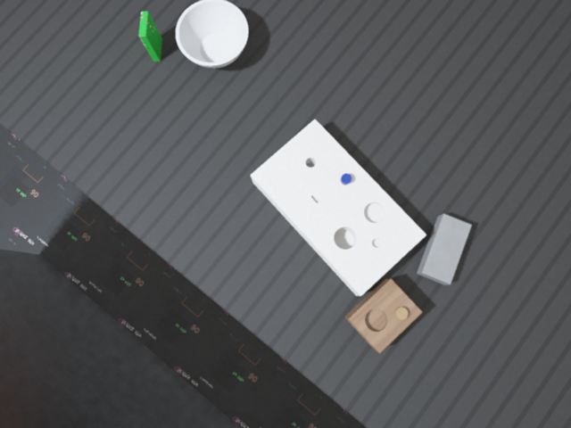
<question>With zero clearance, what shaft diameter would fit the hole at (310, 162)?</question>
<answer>14 millimeters</answer>
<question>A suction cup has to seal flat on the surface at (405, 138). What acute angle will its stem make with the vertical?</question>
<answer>0 deg</answer>
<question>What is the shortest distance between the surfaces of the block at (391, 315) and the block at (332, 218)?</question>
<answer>10 millimeters</answer>
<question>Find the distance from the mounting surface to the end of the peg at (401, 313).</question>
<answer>7 millimeters</answer>
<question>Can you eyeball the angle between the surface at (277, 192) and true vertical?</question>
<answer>90 deg</answer>
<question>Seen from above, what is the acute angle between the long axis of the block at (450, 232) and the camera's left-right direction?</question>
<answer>67 deg</answer>
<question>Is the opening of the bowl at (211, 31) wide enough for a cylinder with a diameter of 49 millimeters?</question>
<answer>yes</answer>
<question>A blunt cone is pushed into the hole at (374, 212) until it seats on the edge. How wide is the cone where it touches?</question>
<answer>27 millimeters</answer>
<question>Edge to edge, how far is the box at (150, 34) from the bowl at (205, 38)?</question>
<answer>33 millimeters</answer>
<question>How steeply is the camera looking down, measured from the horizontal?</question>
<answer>80 deg</answer>
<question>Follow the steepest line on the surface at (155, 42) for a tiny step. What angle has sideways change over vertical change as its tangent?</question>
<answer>0 deg</answer>
